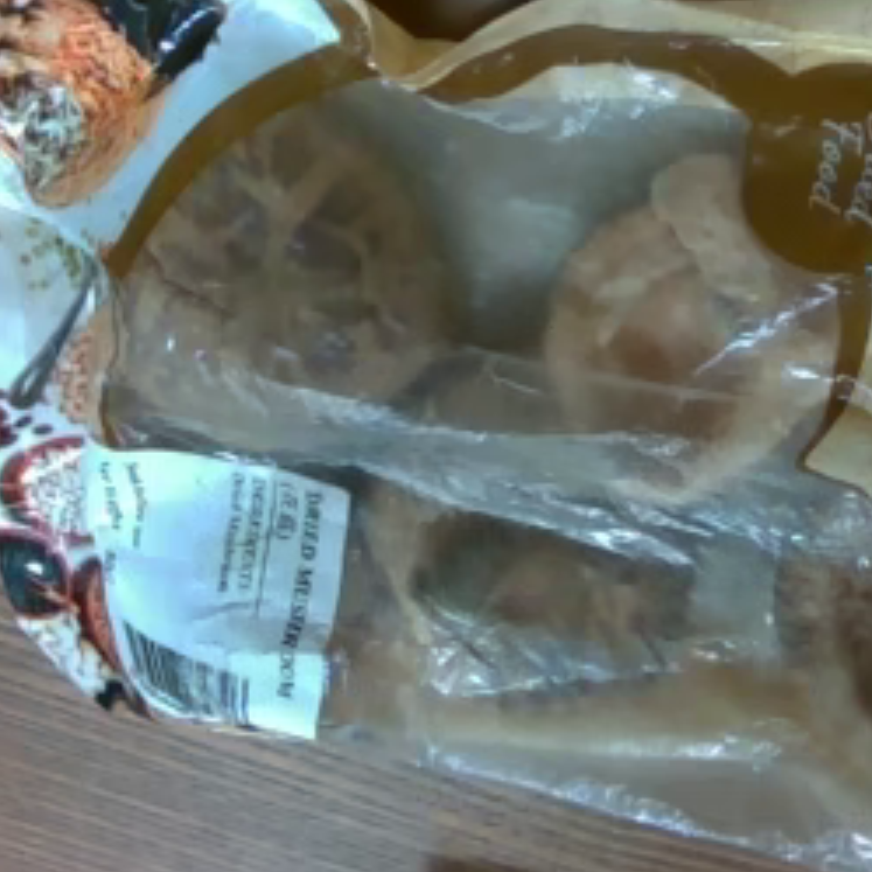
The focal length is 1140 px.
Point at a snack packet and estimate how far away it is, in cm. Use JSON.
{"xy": [656, 386], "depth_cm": 13.4}
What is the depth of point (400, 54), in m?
0.131
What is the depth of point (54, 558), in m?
0.172
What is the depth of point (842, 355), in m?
0.125
